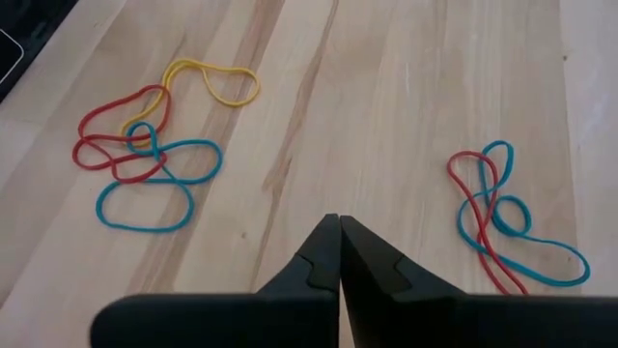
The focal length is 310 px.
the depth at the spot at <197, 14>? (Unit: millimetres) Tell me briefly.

The spot at <197, 14> has a depth from the camera of 271mm.

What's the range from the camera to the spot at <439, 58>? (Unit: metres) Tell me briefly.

The spot at <439, 58> lies at roughly 0.248m from the camera.

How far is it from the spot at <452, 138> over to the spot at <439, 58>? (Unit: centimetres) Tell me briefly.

The real-world distance between the spot at <452, 138> and the spot at <439, 58> is approximately 7.3cm.

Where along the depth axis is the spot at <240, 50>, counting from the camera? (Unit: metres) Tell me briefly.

The z-distance from the camera to the spot at <240, 50> is 0.254m.

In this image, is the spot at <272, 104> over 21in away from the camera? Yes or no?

No.

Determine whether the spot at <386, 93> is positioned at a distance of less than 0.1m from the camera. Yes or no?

No.

